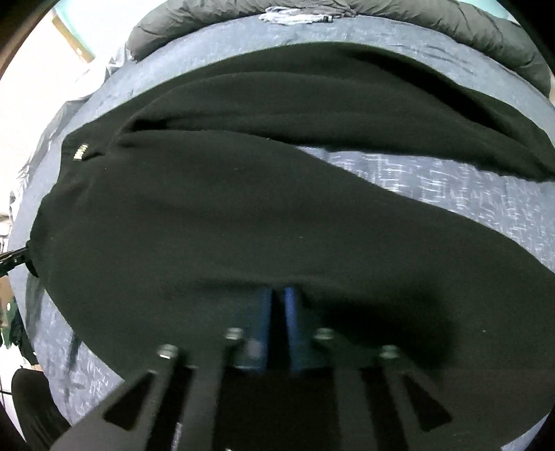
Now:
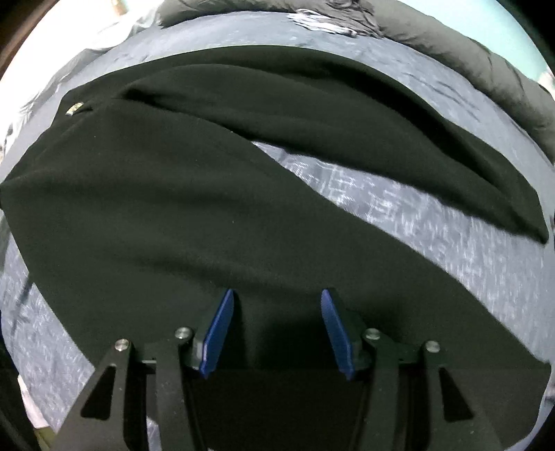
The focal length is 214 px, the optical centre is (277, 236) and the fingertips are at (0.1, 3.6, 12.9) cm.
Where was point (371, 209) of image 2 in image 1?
[424, 191]
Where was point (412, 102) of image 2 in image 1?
[428, 73]
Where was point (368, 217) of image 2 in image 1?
[424, 200]
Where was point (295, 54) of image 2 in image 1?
[297, 48]
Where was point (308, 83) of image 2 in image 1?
[332, 72]
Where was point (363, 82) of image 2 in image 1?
[381, 62]
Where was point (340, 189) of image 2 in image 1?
[392, 178]
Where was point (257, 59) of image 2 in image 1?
[263, 60]
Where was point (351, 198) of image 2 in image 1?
[404, 184]
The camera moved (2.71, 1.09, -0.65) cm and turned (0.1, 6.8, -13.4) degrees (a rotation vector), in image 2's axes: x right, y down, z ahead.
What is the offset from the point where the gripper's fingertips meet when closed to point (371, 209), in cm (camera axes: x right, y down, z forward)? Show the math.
In image 1: (424, 191)
Lens distortion: too large to triangulate
Depth ≈ 14.0 cm
Right of the camera ≈ 6.7 cm
Down from the camera ≈ -1.9 cm
From the fingertips = (right, down, depth) - fingertips = (6.7, -1.9, 14.0) - (0.1, 3.6, 12.9) = (6.6, -5.5, 1.1) cm
Between the fingers? no
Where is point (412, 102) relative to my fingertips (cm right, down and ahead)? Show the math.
In image 1: (428, 73)
Lens distortion: too large to triangulate
Depth ≈ 14.6 cm
Right of the camera ≈ 13.3 cm
Down from the camera ≈ -13.2 cm
From the fingertips = (right, down, depth) - fingertips = (13.3, -13.2, 14.6) - (0.1, 3.6, 12.9) = (13.2, -16.8, 1.7) cm
Between the fingers? no
